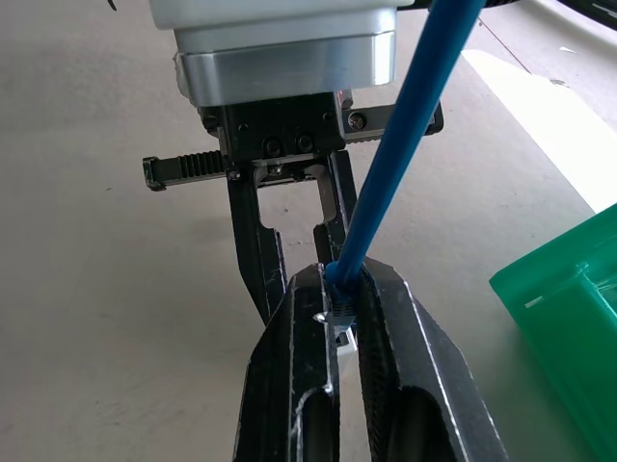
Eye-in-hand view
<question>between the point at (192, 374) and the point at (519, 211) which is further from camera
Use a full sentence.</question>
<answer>Between the point at (192, 374) and the point at (519, 211), the greater distance from the camera belongs to the point at (519, 211).</answer>
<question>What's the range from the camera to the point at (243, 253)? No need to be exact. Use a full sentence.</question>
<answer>The depth of the point at (243, 253) is 13 centimeters.</answer>
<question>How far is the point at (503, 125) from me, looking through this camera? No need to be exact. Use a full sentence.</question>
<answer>Measured from the camera, the point at (503, 125) is 24 centimeters away.</answer>
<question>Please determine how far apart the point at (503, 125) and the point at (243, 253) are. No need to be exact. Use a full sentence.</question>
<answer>The segment joining the point at (503, 125) and the point at (243, 253) has a length of 19 centimeters.</answer>
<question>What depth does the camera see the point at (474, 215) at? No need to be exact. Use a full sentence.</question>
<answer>The distance between the lens and the point at (474, 215) is 20 centimeters.</answer>
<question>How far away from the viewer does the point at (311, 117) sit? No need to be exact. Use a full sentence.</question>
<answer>The depth of the point at (311, 117) is 12 centimeters.</answer>
